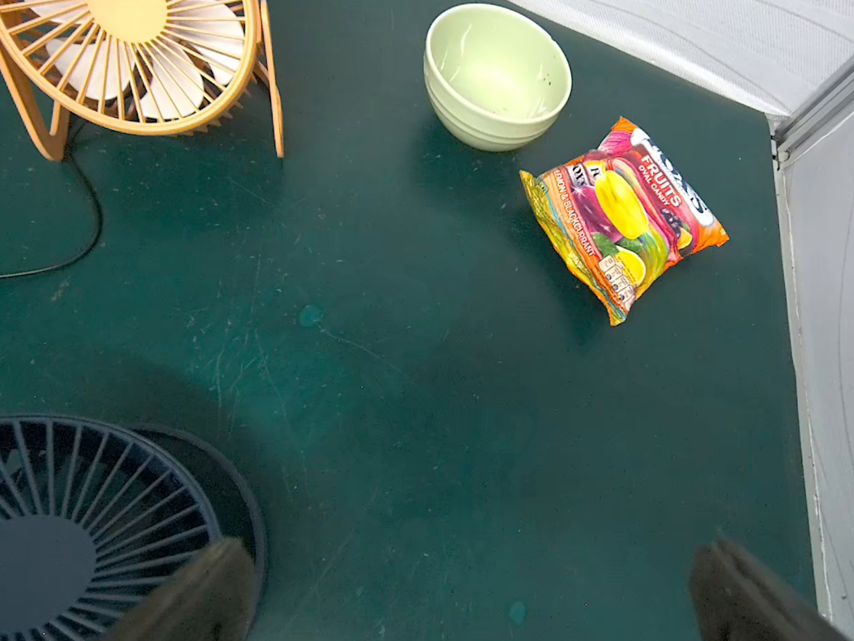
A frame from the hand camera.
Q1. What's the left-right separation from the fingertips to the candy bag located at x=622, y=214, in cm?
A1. right 11.9 centimetres

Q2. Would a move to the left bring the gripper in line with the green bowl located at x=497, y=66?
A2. no

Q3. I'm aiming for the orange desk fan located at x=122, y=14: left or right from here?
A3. left

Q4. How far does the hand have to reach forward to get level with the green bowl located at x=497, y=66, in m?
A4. 0.396 metres

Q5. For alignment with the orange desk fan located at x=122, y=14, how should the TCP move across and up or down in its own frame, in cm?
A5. left 19.7 centimetres and up 10.7 centimetres

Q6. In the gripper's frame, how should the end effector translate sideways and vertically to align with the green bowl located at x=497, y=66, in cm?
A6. right 2.7 centimetres and up 7.8 centimetres

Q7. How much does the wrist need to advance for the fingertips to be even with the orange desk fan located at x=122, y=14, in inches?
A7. 9.5 inches

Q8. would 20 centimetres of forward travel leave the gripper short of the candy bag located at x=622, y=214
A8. yes

